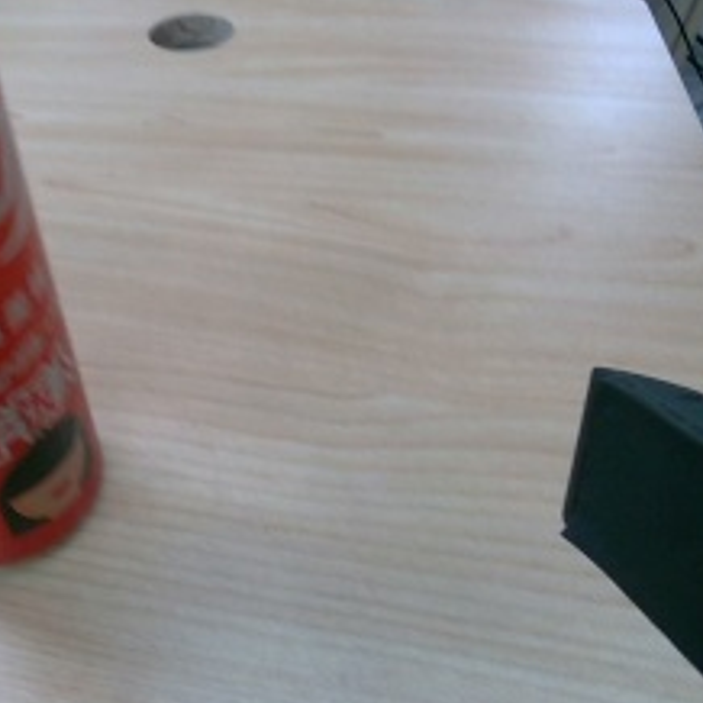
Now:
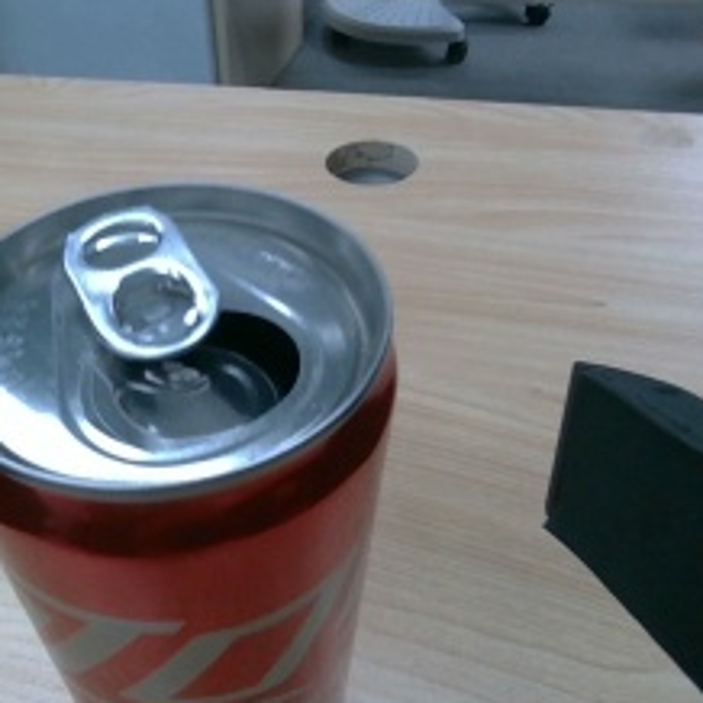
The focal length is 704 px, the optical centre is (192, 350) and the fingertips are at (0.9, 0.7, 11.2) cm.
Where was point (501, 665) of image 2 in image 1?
[255, 405]
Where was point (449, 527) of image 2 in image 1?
[224, 309]
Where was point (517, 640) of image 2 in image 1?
[270, 386]
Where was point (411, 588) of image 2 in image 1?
[185, 357]
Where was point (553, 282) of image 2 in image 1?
[339, 120]
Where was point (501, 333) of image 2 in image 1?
[288, 162]
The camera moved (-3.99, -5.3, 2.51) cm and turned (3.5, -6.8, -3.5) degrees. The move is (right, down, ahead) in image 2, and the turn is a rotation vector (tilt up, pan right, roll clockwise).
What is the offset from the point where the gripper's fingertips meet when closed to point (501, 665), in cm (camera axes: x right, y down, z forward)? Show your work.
Same point in image 1: (255, 405)
Lens distortion: small
Corrected for the turn = (255, 405) rotated by (-3.5, 6.8, 3.5) degrees = (336, 456)
Disparity in y = 456 − 665 = -209 px
Pixels from centre = 456 − 350 = 106 px
Depth = (focal length × move down − pixels from centre × move ahead) ÷ disparity = (704 × (-5.3) − 106 × 2.51) ÷ (-209) = (-3731.2 − 266.06) ÷ (-209) = -3997.26 ÷ (-209) = 19.1 cm
Right of the camera = (x − centre x) × depth ÷ focal length = (501 − 192) × 19.1 ÷ 704 = 8.4 cm
Down from the camera = (y − centre y) × depth ÷ focal length = (665 − 350) × 19.1 ÷ 704 = 8.5 cm
Offset = (right, down, depth) − fingertips = (8.4, 8.5, 19.1) − (0.9, 0.7, 11.2) = (7.5, 7.8, 7.9) cm
Between the fingers? no
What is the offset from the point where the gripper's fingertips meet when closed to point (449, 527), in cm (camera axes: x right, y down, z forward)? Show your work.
Same point in image 1: (224, 309)
Lens distortion: small
Corrected for the turn = (224, 309) rotated by (-3.5, 6.8, 3.5) degrees = (310, 356)
Disparity in y = 356 − 527 = -171 px
Pixels from centre = 356 − 350 = 6 px
Depth = (focal length × move down − pixels from centre × move ahead) ÷ disparity = (704 × (-5.3) − 6 × 2.51) ÷ (-171) = (-3731.2 − 15.06) ÷ (-171) = -3746.26 ÷ (-171) = 21.9 cm
Right of the camera = (x − centre x) × depth ÷ focal length = (449 − 192) × 21.9 ÷ 704 = 8.0 cm
Down from the camera = (y − centre y) × depth ÷ focal length = (527 − 350) × 21.9 ÷ 704 = 5.5 cm
Offset = (right, down, depth) − fingertips = (8.0, 5.5, 21.9) − (0.9, 0.7, 11.2) = (7.1, 4.8, 10.7) cm
Between the fingers? no
